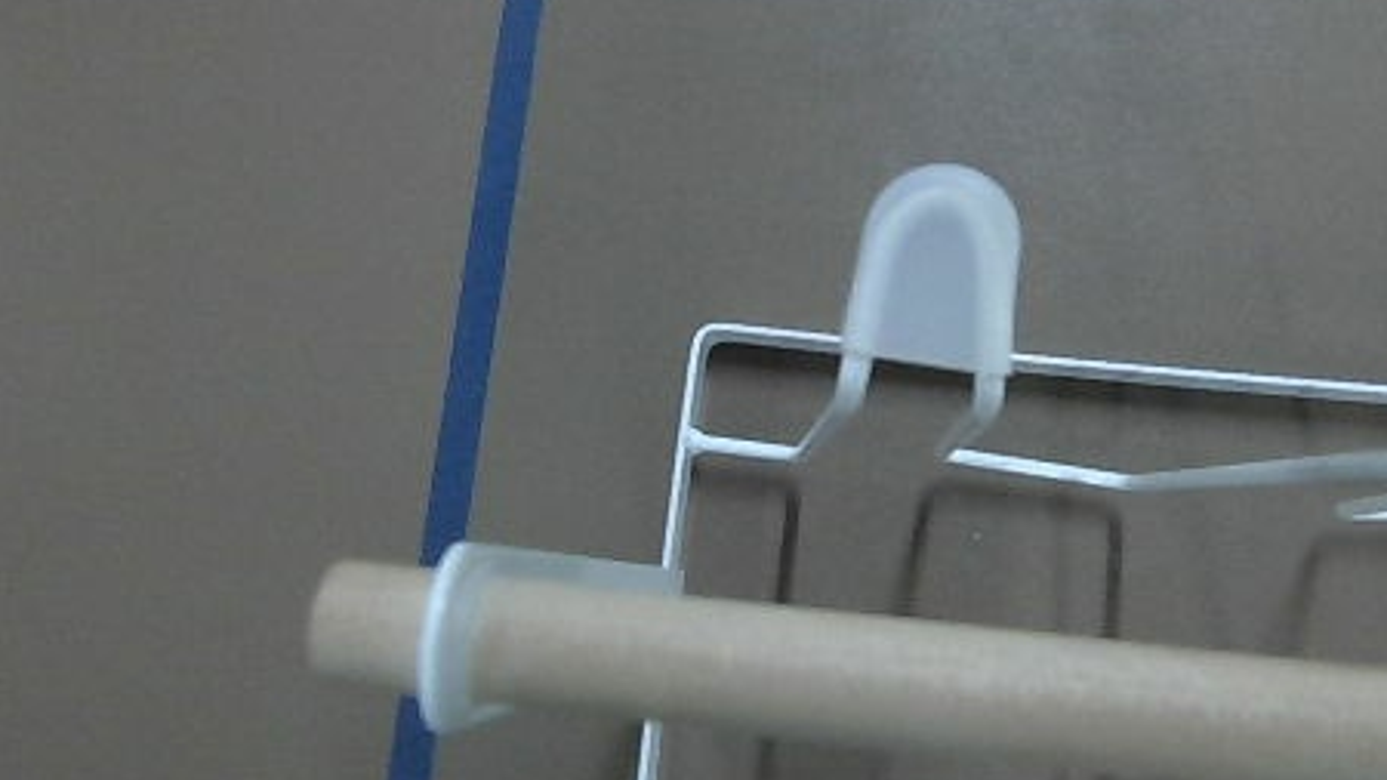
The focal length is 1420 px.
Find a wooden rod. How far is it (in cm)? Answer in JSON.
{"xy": [765, 670], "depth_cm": 14.9}
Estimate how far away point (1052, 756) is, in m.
0.148
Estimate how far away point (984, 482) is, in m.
0.321
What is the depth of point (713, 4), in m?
0.348
